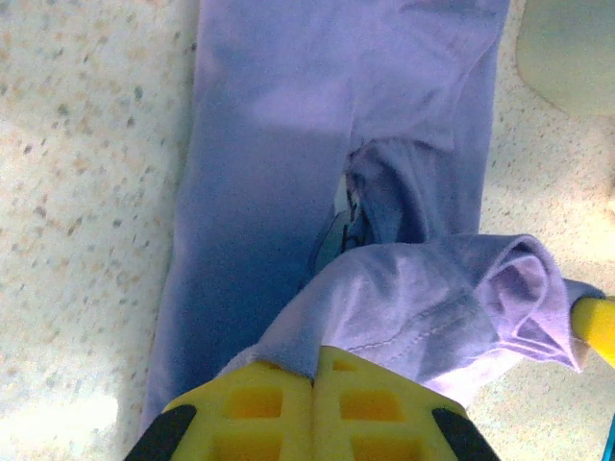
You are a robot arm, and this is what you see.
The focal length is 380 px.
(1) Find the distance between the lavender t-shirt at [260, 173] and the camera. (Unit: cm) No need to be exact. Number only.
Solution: 16
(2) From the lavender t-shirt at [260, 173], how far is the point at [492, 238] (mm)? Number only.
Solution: 95
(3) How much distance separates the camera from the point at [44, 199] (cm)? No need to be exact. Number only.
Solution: 14
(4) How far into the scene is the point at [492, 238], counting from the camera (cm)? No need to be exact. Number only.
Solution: 14
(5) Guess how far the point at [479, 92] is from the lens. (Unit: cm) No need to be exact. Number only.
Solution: 23
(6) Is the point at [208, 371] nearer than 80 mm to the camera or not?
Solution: No
